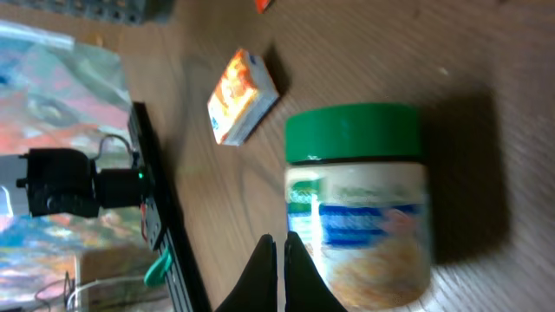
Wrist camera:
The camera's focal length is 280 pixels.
(1) State how much farther from the camera the point at (140, 74) is than the point at (460, 231).
Solution: About 0.467 m
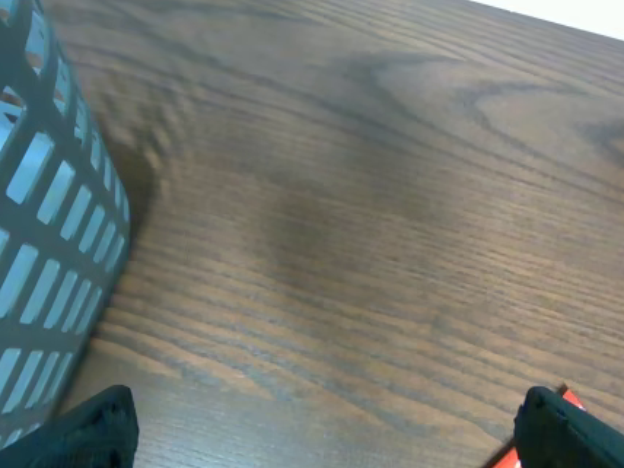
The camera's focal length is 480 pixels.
(2) State how much farther from the camera the point at (188, 174) is than the point at (82, 239).
Solution: About 0.122 m
